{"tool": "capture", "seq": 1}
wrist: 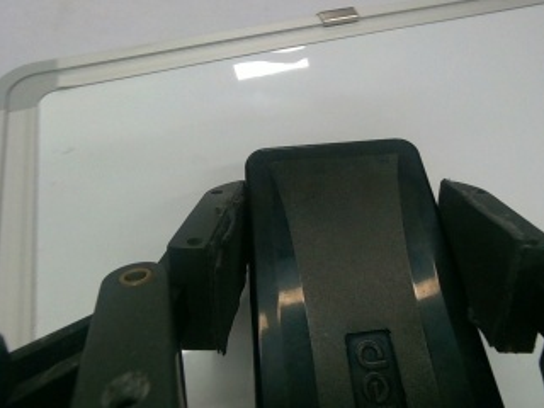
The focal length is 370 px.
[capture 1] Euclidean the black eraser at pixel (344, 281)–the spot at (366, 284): 0.5 cm
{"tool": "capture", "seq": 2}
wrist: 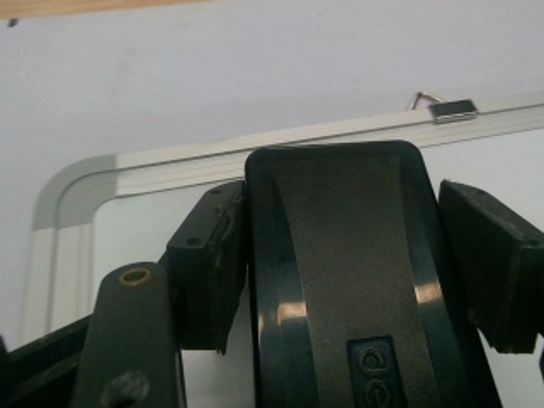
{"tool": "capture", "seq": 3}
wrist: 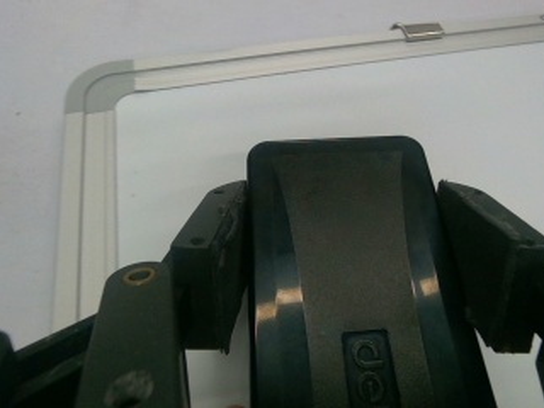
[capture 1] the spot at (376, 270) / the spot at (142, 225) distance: 8.6 cm
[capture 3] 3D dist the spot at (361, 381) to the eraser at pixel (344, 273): 2.1 cm
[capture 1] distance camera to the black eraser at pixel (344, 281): 7.5 cm
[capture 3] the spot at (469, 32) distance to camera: 16.6 cm
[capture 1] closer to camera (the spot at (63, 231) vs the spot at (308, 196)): The spot at (308, 196)
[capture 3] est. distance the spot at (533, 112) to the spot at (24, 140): 21.0 cm
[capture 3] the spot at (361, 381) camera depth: 6.6 cm
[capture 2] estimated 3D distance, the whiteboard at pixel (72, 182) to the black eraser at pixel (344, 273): 9.9 cm
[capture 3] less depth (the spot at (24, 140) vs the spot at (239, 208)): The spot at (239, 208)
